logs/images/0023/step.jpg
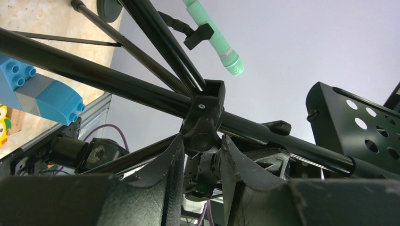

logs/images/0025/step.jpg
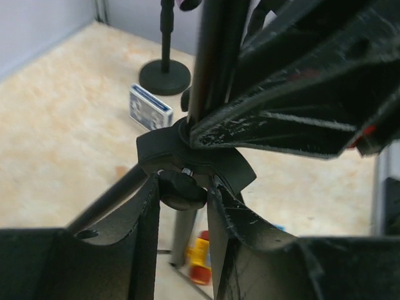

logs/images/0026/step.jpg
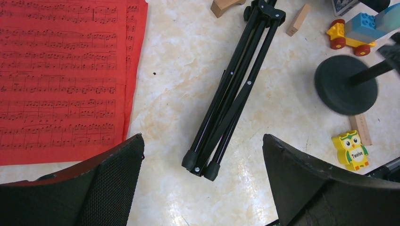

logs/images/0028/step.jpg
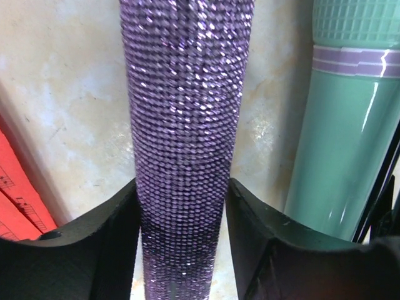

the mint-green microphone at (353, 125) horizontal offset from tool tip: right by 2.4 inches
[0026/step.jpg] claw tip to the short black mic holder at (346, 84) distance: 11.8 inches
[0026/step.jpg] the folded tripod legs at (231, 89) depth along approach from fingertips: 5.9 inches
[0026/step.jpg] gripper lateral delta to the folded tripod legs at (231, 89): right by 1.7 inches
